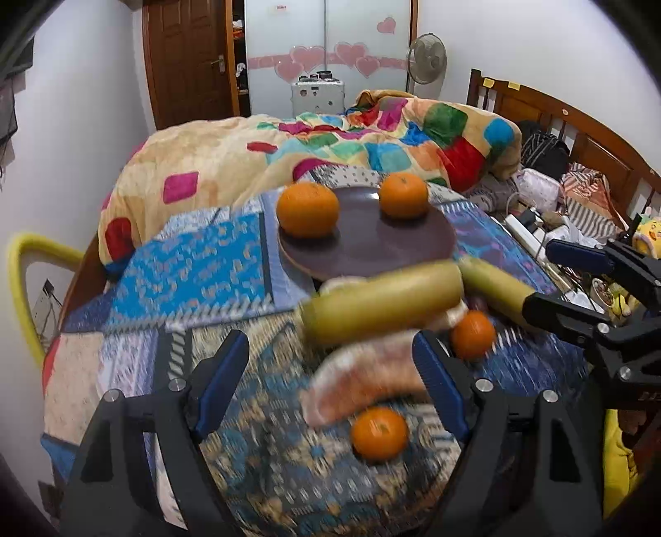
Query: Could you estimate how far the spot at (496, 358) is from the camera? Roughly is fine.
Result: Depth: 17cm.
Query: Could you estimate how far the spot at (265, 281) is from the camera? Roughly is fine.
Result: Depth: 24cm.
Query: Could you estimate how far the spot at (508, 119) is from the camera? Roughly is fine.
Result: Depth: 104cm.
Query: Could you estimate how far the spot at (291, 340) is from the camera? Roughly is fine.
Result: Depth: 20cm.
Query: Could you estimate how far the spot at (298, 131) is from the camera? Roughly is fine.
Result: Depth: 84cm.
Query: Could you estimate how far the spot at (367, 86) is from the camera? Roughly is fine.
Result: Depth: 175cm.
